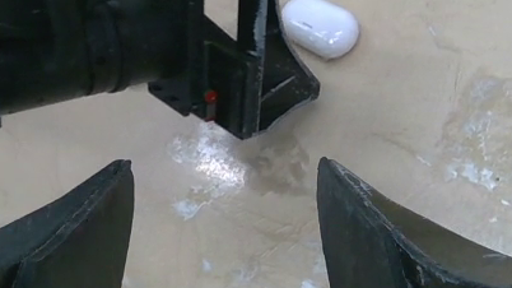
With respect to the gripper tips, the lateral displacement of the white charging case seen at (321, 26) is 71 millimetres right.
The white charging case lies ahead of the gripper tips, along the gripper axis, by 206 millimetres.
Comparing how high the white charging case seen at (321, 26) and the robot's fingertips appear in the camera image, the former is higher.
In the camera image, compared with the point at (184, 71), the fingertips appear lower.
